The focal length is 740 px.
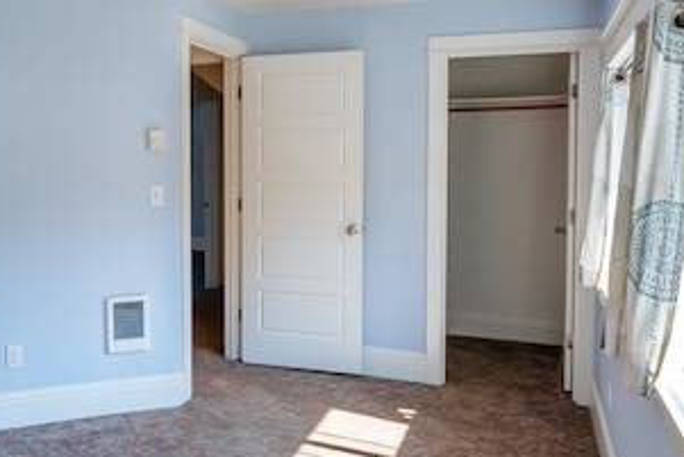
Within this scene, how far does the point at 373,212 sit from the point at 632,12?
2055 mm

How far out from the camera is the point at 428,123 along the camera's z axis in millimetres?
4490

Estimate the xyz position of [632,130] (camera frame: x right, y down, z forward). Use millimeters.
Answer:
(814, -281, 2188)

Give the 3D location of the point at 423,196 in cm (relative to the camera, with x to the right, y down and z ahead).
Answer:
(48, -20, 454)

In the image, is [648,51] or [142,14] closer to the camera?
[648,51]

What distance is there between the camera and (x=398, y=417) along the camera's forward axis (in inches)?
158

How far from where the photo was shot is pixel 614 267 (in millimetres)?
2270

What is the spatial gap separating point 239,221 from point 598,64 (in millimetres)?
2329

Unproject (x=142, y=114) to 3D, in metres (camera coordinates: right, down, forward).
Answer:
(-1.07, -0.61, 3.83)

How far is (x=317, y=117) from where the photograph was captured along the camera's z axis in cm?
458

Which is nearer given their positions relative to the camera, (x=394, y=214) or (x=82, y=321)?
(x=82, y=321)

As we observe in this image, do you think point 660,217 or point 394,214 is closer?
point 660,217

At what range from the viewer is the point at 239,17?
4658mm

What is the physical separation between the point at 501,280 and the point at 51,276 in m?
3.45

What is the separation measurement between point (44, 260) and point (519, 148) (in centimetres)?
357

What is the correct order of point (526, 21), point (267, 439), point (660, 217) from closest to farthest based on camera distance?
point (660, 217), point (267, 439), point (526, 21)

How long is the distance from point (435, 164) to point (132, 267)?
1.88m

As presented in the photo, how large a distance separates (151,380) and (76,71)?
66.7 inches

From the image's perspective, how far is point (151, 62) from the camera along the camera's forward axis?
384cm

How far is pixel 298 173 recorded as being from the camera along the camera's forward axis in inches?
183

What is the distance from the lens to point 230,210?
483 centimetres

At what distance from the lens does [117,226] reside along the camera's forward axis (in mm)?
3811

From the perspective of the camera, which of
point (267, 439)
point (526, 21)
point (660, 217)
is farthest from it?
point (526, 21)
